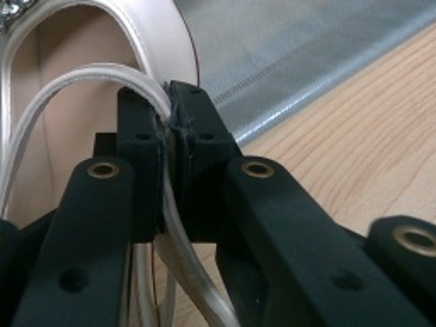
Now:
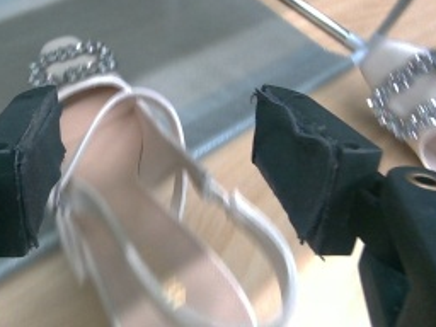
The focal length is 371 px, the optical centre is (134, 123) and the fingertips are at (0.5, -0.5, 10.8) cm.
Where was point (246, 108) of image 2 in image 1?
[352, 39]
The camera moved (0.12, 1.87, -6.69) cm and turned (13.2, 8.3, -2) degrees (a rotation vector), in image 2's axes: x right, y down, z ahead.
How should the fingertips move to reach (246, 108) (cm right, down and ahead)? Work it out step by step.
In image 1: (352, 39)
Lens distortion: small
Without the rotation = (352, 39) rotated by (-13.2, -8.3, 2) degrees = (282, 135)
Disparity in x = 282 − 246 = 36 px
Pixels from centre = 282 − 134 = 148 px
Depth = (focal length × move right − pixels from centre × move ahead) / disparity = (371 × 0.12 − 148 × (-6.69)) / 36 = (44.52 − (-990.12)) / 36 = 1034.64 / 36 = 28.7 cm
Right of the camera = (x − centre x) × depth / focal length = (246 − 134) × 28.7 / 371 = 8.7 cm
Down from the camera = (y − centre y) × depth / focal length = (108 − 123) × 28.7 / 371 = -1.2 cm
From the fingertips = (right, down, depth) − fingertips = (8.7, -1.2, 28.7) − (0.5, -0.5, 10.8) = (8.2, -0.7, 17.9) cm
If I closed now, would that point be between the fingertips? no
